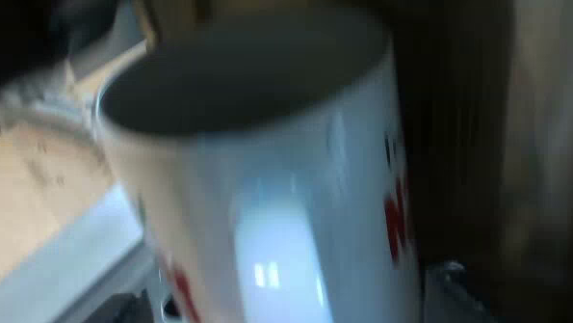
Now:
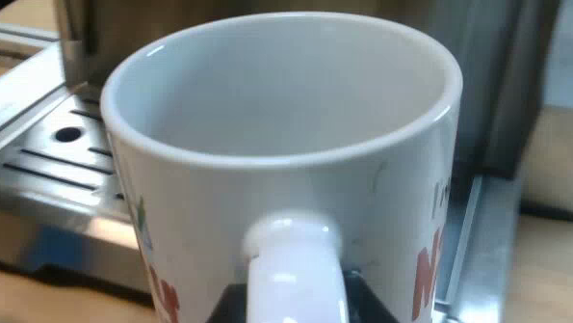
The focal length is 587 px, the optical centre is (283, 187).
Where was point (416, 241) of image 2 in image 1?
moved
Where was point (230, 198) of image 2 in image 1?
moved
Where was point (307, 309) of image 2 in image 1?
moved
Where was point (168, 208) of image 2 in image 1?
moved
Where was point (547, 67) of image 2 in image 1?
out of view
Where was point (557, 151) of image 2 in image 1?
out of view
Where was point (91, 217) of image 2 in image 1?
out of view
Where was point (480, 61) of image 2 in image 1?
out of view
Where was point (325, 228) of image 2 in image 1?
moved
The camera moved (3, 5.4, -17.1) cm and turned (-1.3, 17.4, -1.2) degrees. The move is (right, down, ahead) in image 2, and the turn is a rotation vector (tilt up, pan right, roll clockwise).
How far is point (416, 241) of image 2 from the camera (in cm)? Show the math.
Same point in image 1: it moved, so can't triangulate
Depth ≈ 13.7 cm
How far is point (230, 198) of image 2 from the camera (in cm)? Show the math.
Same point in image 1: it moved, so can't triangulate
Depth ≈ 11.1 cm
